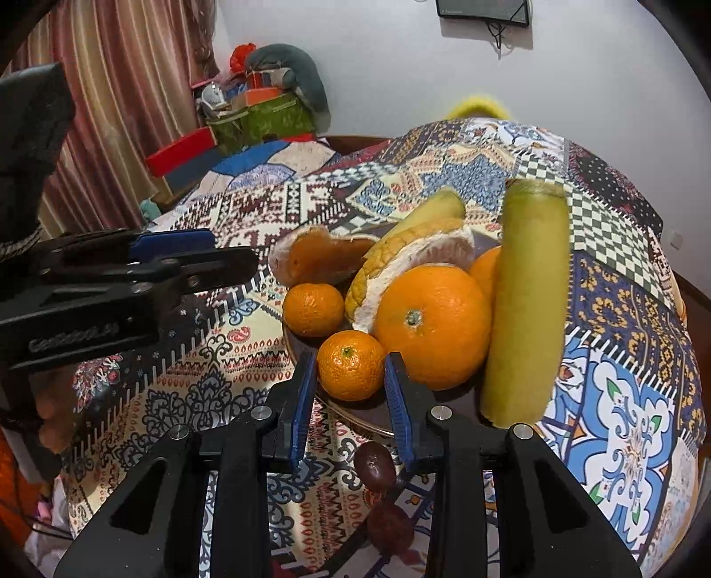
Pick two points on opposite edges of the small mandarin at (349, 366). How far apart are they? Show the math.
Real size ≈ 3.3 cm
Edges: (347, 401), (353, 330)
Size in the image = √((353 - 347)² + (401 - 330)²) = 71 px
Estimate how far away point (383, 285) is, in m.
0.152
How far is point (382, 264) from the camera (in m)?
0.154
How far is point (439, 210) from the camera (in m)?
0.201
